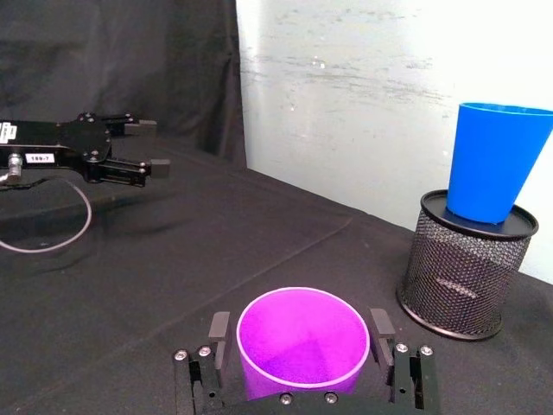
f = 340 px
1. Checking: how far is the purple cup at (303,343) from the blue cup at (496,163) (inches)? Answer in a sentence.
A string stretched from the purple cup at (303,343) to the blue cup at (496,163) would measure 7.2 inches.
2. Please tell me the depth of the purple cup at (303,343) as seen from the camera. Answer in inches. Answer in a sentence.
Relative to the camera, the purple cup at (303,343) sits at a depth of 6.7 inches.
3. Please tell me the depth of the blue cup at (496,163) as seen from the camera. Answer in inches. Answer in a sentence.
The camera is separated from the blue cup at (496,163) by 9.2 inches.
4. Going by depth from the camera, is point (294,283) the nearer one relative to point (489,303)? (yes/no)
no
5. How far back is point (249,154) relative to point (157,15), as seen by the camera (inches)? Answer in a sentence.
Measured from the camera, point (249,154) sits behind point (157,15) by 13.4 inches.
